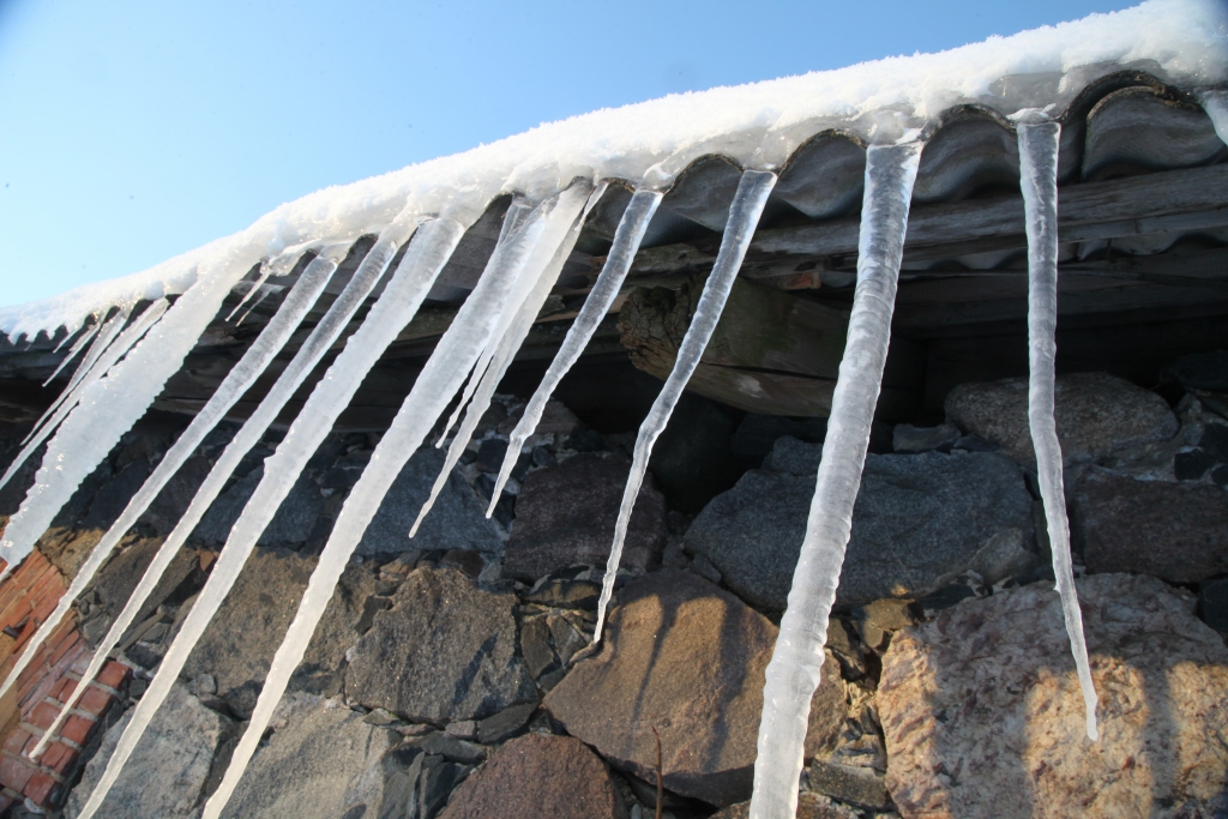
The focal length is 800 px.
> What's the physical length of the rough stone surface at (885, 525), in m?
0.53 metres
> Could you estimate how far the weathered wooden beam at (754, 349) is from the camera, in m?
1.12 metres
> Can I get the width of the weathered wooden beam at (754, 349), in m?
0.18 metres
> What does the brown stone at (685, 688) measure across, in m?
0.42 metres
